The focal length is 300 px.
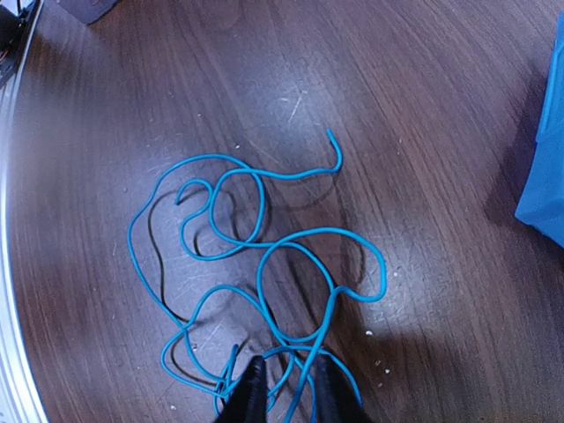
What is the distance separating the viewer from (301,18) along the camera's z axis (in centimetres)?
17.0

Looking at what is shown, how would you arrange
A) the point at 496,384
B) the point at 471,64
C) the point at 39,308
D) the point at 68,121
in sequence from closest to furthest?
the point at 496,384 → the point at 471,64 → the point at 39,308 → the point at 68,121

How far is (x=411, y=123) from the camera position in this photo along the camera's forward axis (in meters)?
0.143

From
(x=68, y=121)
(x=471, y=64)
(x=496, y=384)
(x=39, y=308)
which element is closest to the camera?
(x=496, y=384)

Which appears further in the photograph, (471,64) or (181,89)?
(181,89)

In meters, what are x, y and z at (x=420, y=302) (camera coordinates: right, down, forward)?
(0.063, 0.043, 0.126)

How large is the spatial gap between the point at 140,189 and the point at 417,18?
207mm

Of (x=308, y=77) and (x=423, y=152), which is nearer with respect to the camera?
(x=423, y=152)

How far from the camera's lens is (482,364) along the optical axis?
11.2cm

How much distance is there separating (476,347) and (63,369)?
0.269 meters

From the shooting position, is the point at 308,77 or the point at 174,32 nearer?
the point at 308,77

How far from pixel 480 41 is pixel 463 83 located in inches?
1.66

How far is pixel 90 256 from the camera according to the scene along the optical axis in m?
0.168

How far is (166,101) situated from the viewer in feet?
0.581

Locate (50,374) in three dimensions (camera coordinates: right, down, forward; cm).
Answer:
(-18.7, 13.1, 16.0)

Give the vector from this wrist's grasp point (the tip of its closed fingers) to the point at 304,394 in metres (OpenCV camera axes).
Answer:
(0.007, 0.036, 0.036)

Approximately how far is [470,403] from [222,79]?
0.231 metres

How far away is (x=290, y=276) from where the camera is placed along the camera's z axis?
0.140 meters

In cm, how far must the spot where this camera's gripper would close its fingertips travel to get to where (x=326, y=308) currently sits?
4.6

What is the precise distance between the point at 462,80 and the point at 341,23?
0.272 ft

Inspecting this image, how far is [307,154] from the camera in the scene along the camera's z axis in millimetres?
151

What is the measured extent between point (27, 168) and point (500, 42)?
1.290 ft

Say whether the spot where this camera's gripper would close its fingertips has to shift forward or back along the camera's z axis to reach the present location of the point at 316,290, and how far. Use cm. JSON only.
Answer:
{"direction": "forward", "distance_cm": 4.5}

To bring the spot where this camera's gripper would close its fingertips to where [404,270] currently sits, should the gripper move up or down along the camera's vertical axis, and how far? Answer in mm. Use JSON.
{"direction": "up", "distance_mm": 26}

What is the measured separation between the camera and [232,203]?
0.505 ft

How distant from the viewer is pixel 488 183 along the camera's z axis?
5.06 inches

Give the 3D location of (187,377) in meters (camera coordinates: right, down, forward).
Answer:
(-0.054, 0.092, 0.140)
